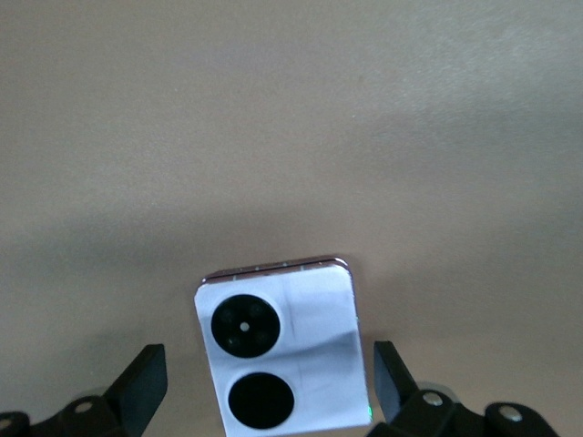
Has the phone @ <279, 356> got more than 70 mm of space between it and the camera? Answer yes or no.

yes

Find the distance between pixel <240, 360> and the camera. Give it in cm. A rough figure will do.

16 cm

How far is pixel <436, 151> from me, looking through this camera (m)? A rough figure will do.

0.16 m

